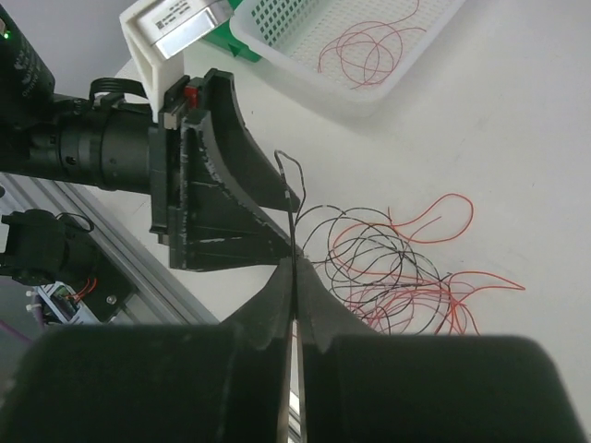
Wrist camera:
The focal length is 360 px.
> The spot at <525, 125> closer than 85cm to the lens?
yep
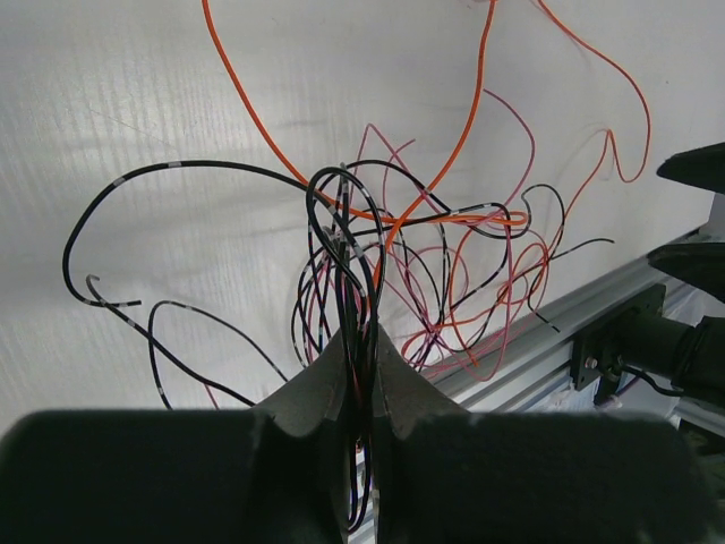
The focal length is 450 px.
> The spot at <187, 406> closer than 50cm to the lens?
yep
